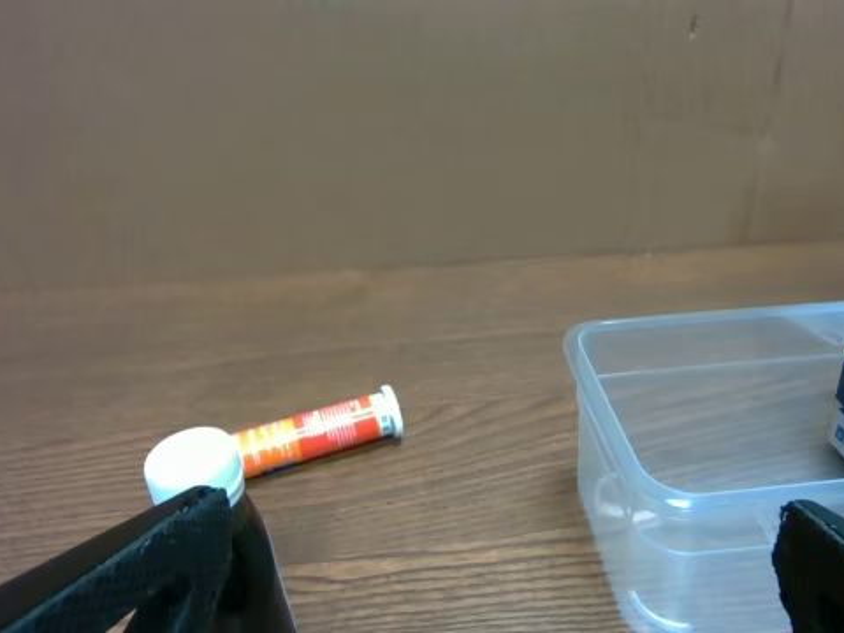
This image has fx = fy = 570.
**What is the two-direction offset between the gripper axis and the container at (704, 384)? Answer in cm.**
right by 11.9 centimeters / down by 10.9 centimeters

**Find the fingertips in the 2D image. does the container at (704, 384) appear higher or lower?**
higher

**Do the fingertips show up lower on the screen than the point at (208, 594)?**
no

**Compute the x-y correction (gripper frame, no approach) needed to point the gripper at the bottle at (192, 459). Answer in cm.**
left by 10.6 centimeters / down by 5.8 centimeters

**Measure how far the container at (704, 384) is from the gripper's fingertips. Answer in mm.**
267 millimeters

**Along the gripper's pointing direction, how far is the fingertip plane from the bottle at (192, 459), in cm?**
8.4 centimeters

